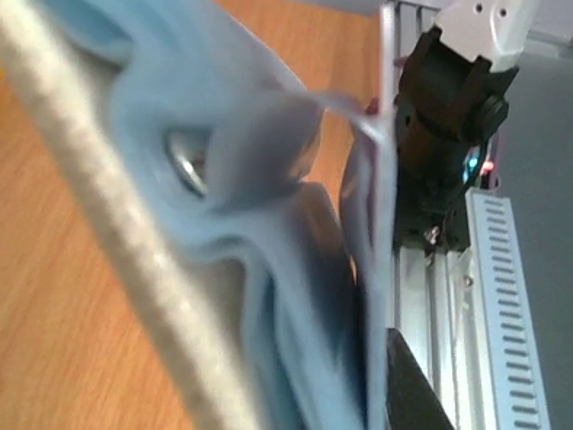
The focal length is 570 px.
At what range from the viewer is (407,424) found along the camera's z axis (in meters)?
0.07

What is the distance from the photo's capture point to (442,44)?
43.5 centimetres

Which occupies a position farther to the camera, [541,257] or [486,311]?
[541,257]

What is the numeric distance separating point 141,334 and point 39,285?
0.273 feet

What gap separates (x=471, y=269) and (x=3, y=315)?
35.5cm

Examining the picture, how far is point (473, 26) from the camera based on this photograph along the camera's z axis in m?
0.41

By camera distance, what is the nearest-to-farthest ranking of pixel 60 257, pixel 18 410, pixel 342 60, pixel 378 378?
pixel 378 378 < pixel 18 410 < pixel 60 257 < pixel 342 60

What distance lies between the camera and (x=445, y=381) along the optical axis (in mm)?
416

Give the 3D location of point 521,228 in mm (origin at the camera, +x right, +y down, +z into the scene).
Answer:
(219, 13, 516)

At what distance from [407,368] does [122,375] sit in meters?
0.35

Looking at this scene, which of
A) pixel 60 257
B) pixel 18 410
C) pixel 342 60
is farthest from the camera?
pixel 342 60

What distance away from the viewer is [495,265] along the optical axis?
0.48 meters

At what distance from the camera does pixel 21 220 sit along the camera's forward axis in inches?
17.97

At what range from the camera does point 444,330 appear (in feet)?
1.45

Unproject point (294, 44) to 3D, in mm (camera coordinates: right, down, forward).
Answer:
(10, -200, 654)

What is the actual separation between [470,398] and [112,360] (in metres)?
0.25

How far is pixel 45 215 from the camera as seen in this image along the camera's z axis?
0.46 meters

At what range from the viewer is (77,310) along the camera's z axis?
0.42 m

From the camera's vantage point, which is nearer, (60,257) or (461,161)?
(60,257)

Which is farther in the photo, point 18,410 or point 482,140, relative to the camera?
point 482,140

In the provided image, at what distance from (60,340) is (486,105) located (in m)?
0.35

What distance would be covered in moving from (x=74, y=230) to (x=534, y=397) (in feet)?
1.21

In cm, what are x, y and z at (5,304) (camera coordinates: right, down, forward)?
(-19.0, 6.0, 41.3)
